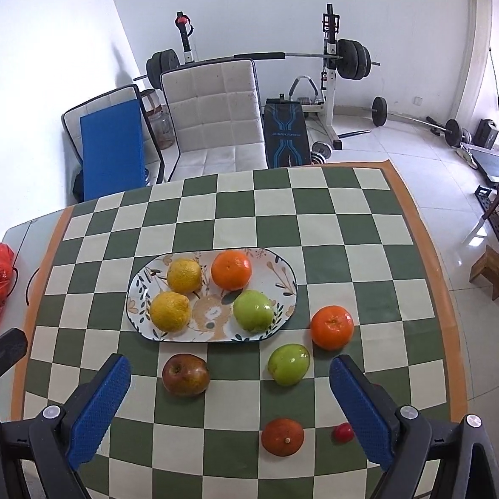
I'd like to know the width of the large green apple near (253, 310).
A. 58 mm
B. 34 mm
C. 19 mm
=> A
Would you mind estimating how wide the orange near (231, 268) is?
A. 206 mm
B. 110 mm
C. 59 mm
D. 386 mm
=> C
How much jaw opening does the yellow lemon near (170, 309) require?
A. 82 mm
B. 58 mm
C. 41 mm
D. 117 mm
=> B
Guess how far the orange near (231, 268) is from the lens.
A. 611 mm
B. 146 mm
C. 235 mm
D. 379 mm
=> D
